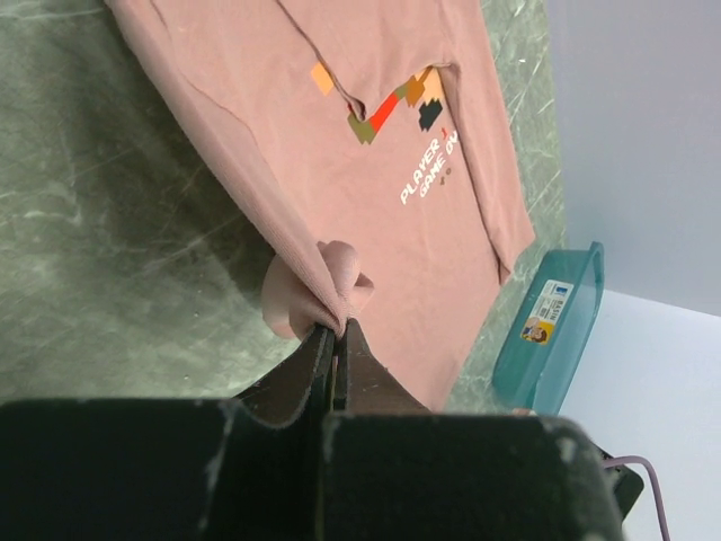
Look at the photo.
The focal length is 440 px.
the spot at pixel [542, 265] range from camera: 833 millimetres
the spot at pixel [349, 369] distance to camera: 96 millimetres
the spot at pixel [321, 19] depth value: 304 millimetres
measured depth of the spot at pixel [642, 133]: 653 millimetres
